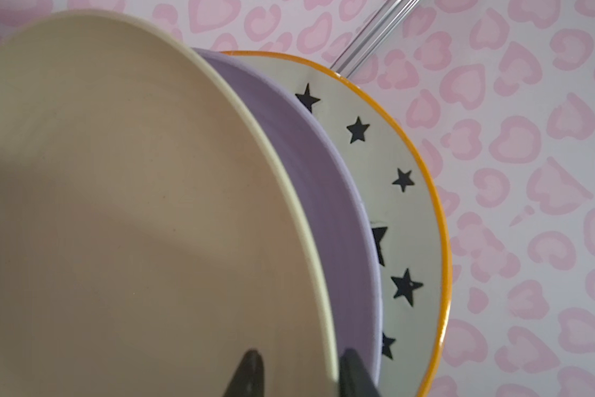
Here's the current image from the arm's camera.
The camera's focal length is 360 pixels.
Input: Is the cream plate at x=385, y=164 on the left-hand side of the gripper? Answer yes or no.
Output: no
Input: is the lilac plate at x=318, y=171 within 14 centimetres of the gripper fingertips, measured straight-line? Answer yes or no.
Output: yes
